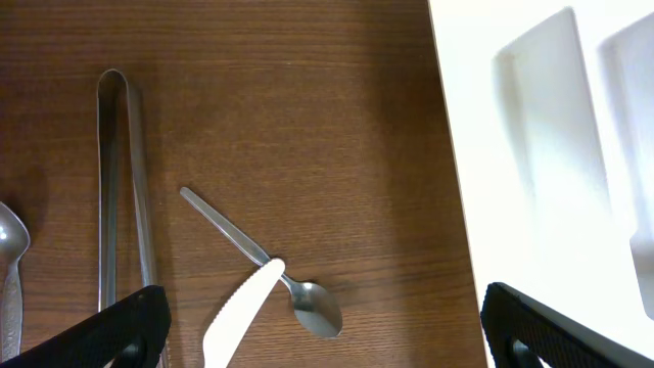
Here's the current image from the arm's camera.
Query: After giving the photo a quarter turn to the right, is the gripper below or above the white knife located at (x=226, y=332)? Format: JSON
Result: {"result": "below"}
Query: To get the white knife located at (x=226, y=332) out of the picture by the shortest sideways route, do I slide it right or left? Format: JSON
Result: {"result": "left"}
